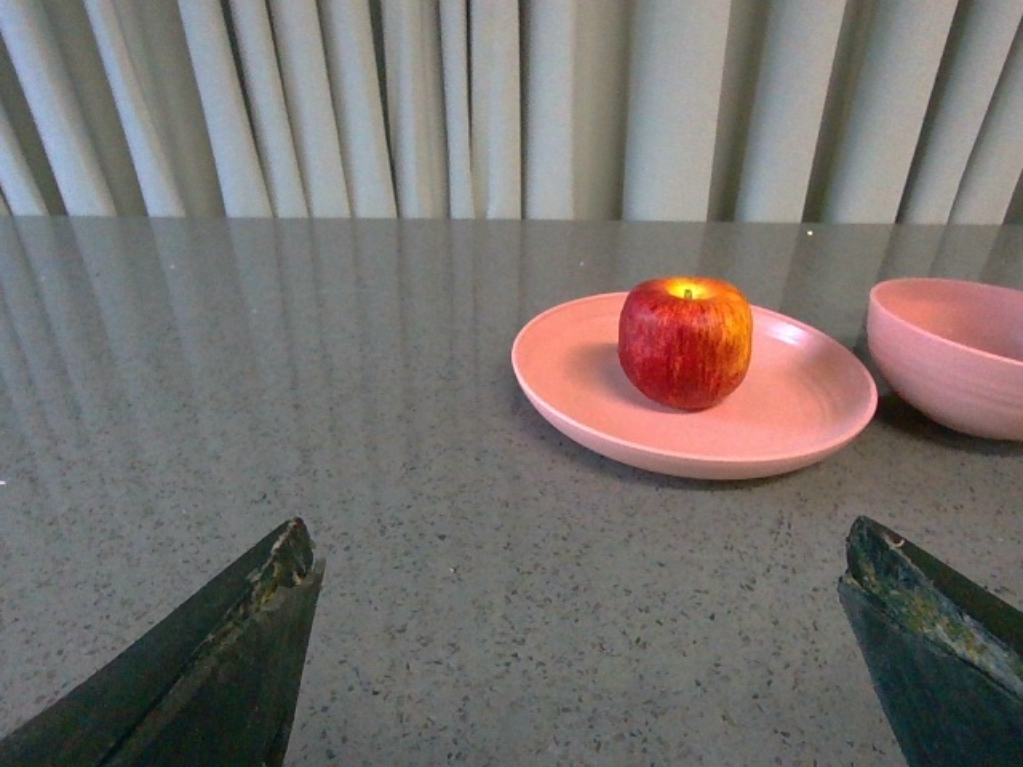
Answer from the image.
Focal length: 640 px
**Question:** which of the shallow pink plate and the deep pink bowl does the camera see from farther away
**Answer:** The shallow pink plate, it's more distant.

